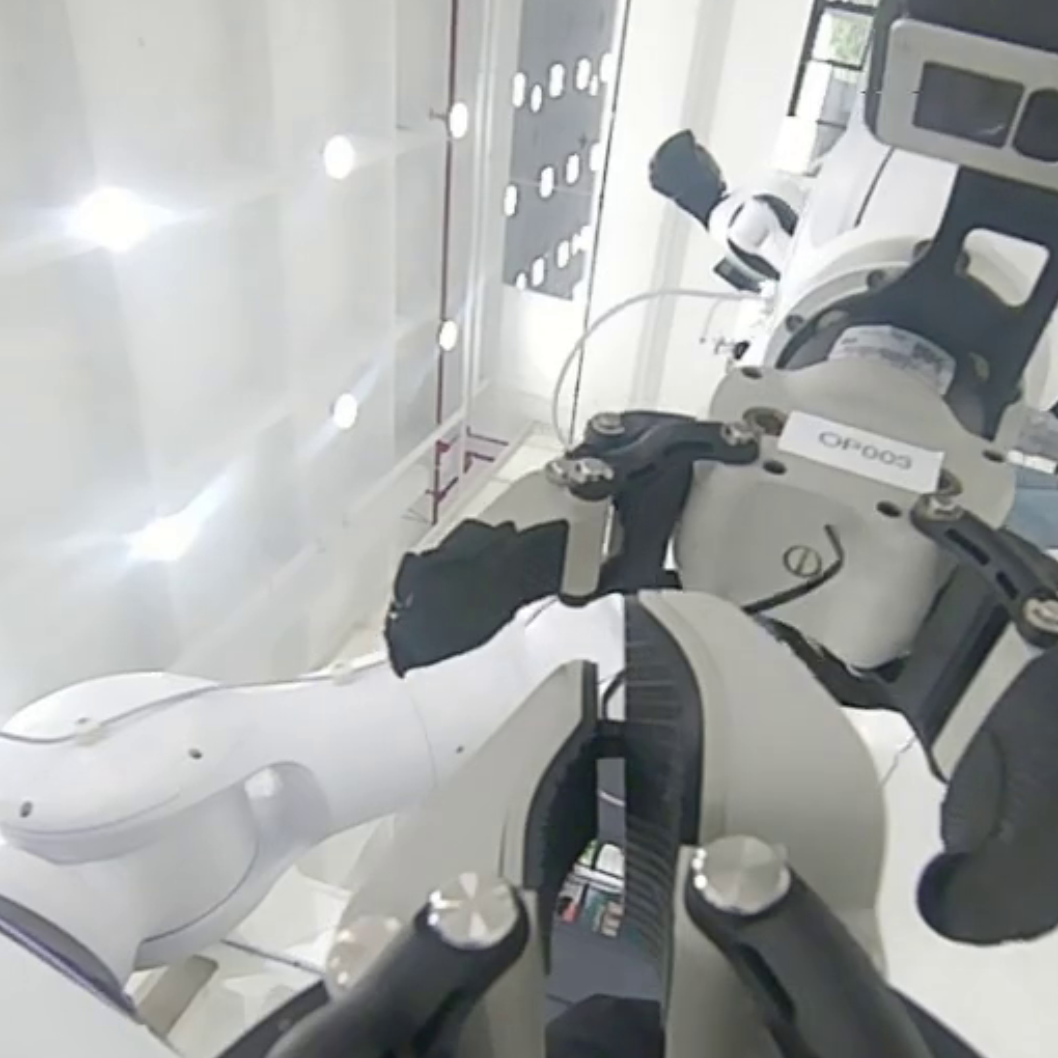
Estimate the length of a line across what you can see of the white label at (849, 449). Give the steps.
Physical size ≈ 3.5 cm
Edges: (784, 429), (939, 477)
Size in pixels = √((939 − 784)² + (477 − 429)²) = 162 px
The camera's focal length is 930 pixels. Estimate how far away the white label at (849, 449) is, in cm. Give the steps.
Distance = focal length × physical size ÷ size in pixels = 930 × 3.5 ÷ 162 = 20.1 cm
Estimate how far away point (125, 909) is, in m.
0.415
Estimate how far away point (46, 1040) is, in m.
0.300
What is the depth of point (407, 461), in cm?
664.1
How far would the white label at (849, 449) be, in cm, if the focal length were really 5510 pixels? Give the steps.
Distance = focal length × physical size ÷ size in pixels = 5510 × 3.5 ÷ 162 = 119.0 cm
